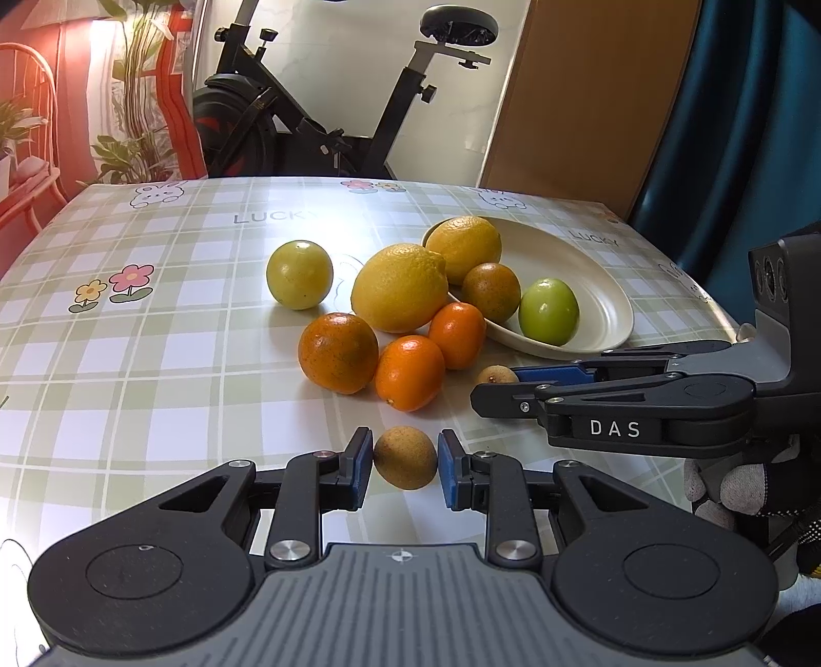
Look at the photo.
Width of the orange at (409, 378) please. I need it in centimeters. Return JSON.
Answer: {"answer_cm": 3.5}
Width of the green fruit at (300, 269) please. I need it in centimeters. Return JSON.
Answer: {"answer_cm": 4.4}
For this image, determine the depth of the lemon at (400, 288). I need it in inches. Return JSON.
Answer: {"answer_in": 8.7}
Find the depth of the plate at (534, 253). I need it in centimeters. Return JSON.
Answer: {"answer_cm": 36.7}
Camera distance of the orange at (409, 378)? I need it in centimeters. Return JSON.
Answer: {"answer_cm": 19.4}
